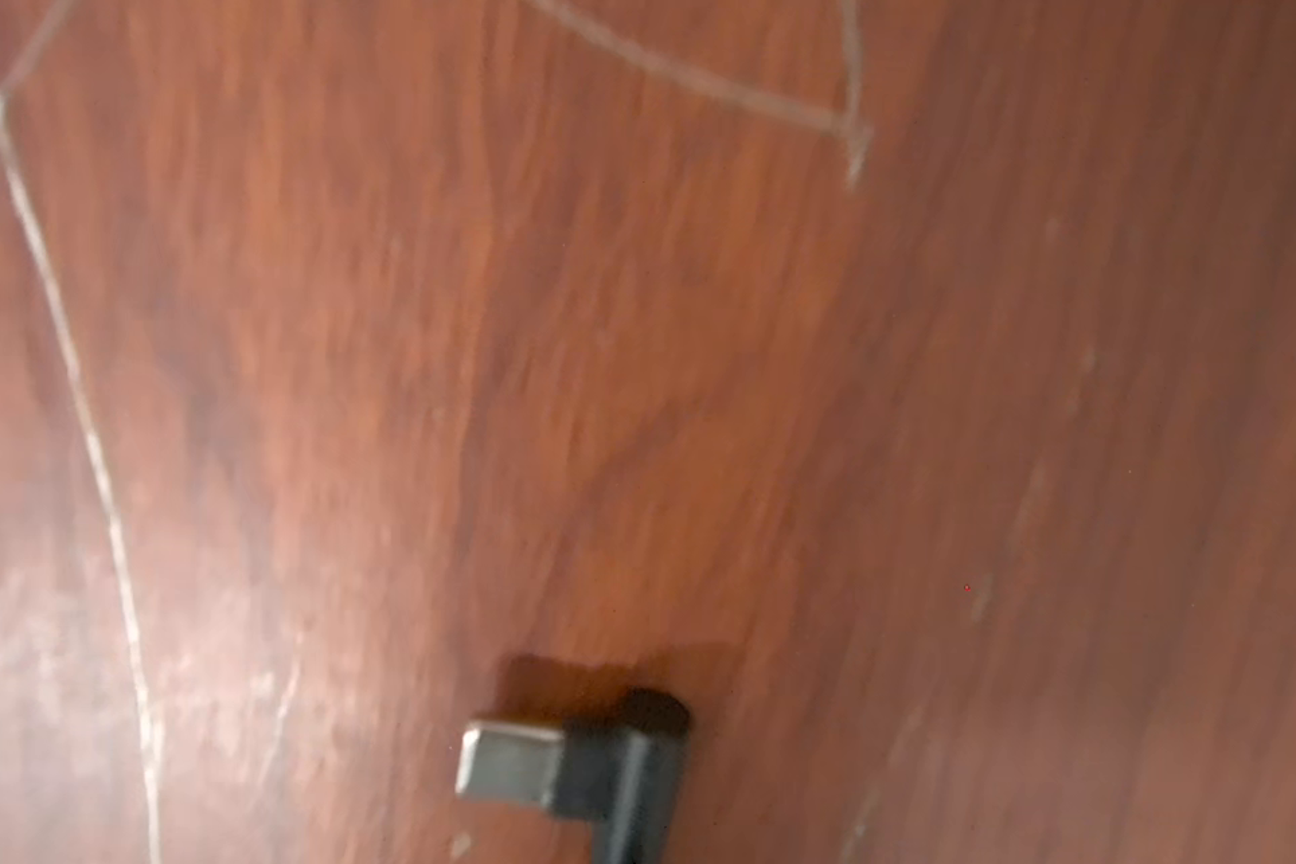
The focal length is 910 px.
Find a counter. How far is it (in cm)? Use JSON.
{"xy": [1193, 362], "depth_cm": 7.7}
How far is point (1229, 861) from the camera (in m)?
0.10
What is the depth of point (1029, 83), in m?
0.07
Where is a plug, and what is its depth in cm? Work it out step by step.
Position in the image: (584, 784)
Endpoints: (462, 756), (673, 809)
Span in pixels = sqrt((673 - 462)^2 + (809 - 756)^2) = 218 px
Actual span: about 2.1 cm
Depth = focal length * actual span / span in pixels = 910 * 2.1 / 218 = 8.8 cm
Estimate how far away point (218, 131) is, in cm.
7.0
